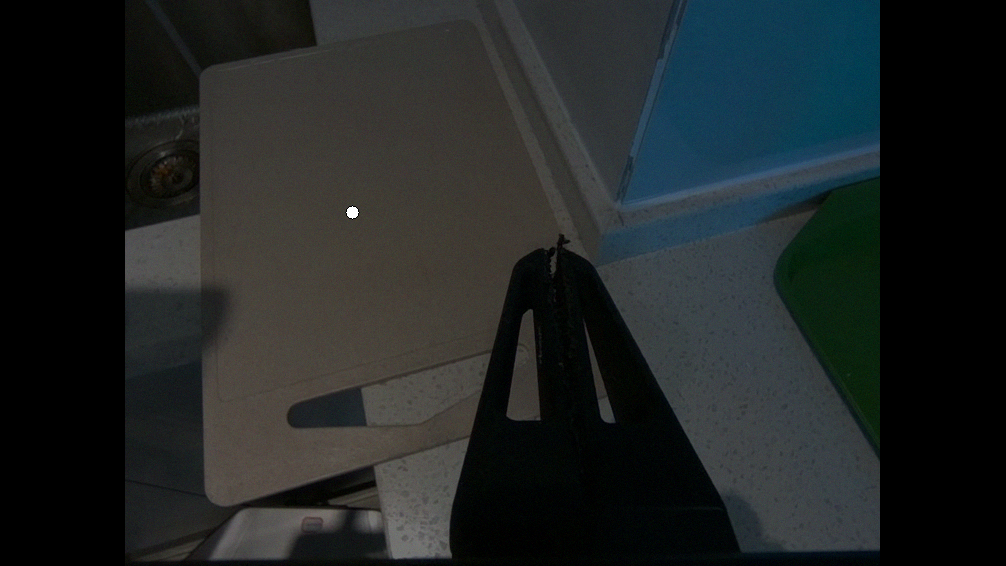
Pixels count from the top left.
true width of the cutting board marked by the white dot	10.1 in
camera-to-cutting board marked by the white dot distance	14.6 in
